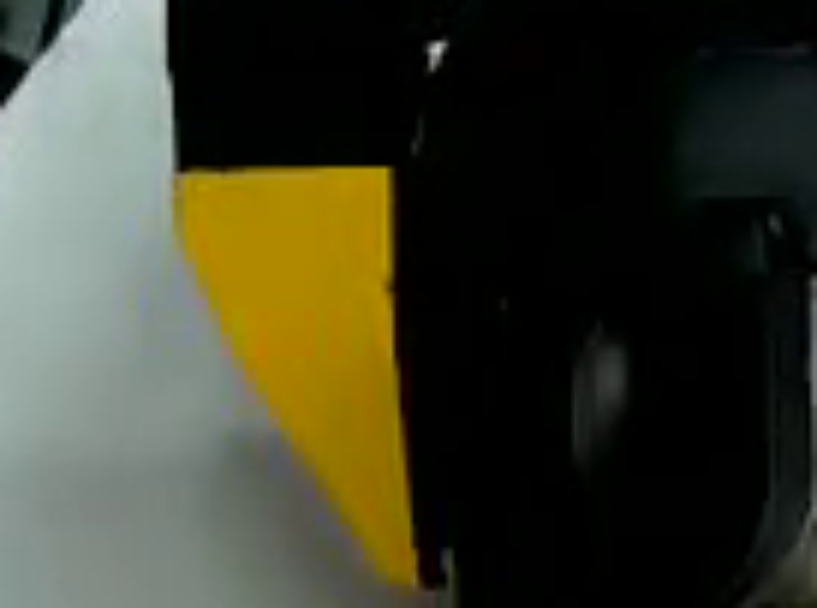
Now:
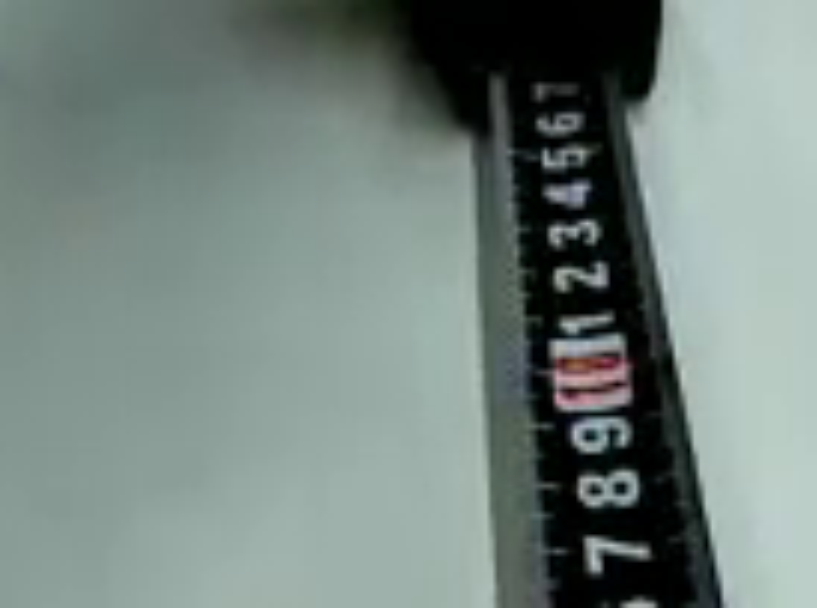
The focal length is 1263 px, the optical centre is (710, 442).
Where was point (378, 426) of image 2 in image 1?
out of view
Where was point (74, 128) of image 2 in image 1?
out of view
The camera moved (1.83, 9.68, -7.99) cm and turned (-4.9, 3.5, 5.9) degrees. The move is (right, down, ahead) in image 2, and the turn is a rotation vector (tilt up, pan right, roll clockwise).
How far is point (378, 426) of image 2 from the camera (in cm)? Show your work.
In image 1: out of view, so can't triangulate
Estimated depth ≈ 18.5 cm
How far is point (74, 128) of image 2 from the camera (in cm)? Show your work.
In image 1: out of view, so can't triangulate
Estimated depth ≈ 23.9 cm
